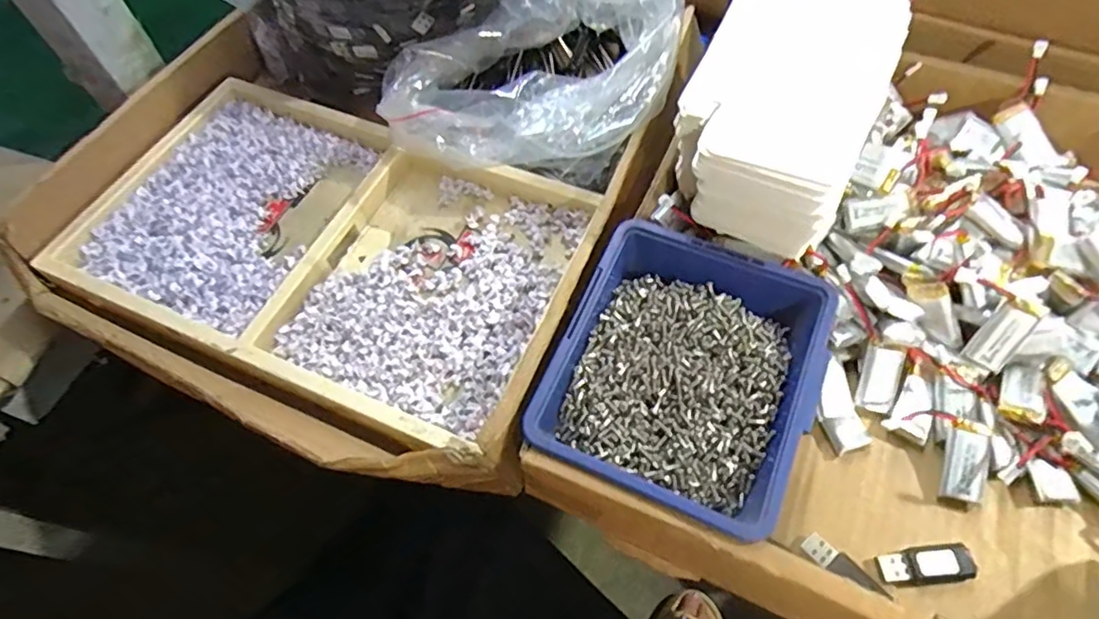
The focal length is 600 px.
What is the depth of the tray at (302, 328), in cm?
39.1
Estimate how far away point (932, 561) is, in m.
0.290
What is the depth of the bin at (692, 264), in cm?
31.5
